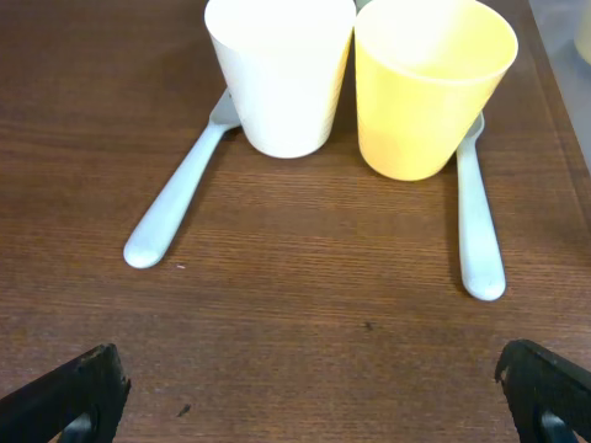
the point at <214, 395>/the point at <11, 223> farther from lens	The point at <11, 223>.
dist the point at <438, 410> to the point at <187, 305>	0.130 m.
viewer distance to the point at <552, 175>	0.242 m.
farthest of the point at <438, 410> and the point at <187, 305>	The point at <187, 305>.
the point at <243, 380> distance to camera	0.185 m.
